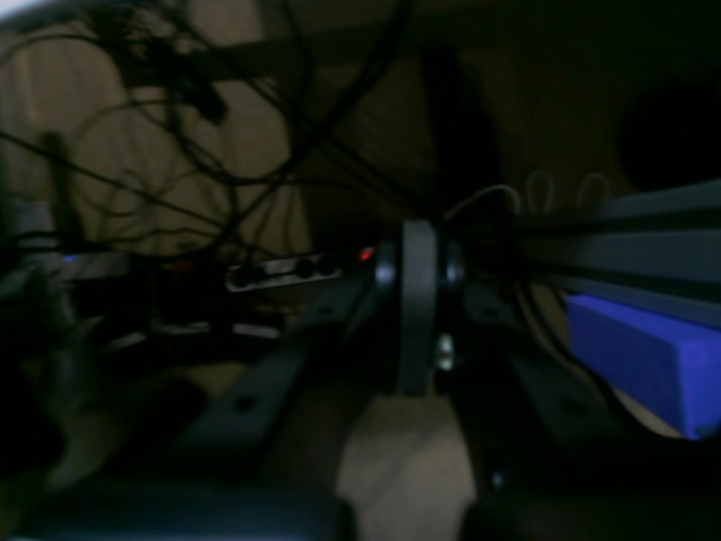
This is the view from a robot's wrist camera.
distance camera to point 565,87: 36.8 centimeters.
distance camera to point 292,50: 39.8 centimeters.
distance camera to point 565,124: 37.2 centimeters.
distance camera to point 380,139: 39.7 centimeters.
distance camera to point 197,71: 41.1 centimeters.
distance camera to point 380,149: 39.8 centimeters.
